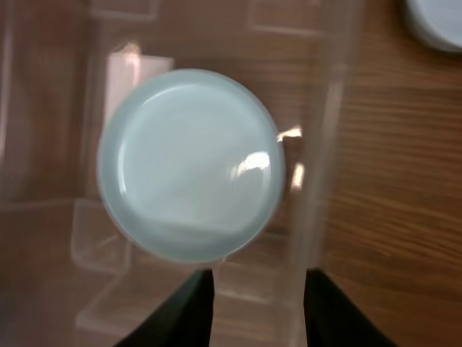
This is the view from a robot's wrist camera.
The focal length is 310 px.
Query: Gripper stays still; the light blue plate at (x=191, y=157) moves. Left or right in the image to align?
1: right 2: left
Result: 1
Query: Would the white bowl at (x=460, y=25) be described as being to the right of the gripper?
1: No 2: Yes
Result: 2
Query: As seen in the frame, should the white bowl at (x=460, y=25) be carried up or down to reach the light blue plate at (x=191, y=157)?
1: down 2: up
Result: 1
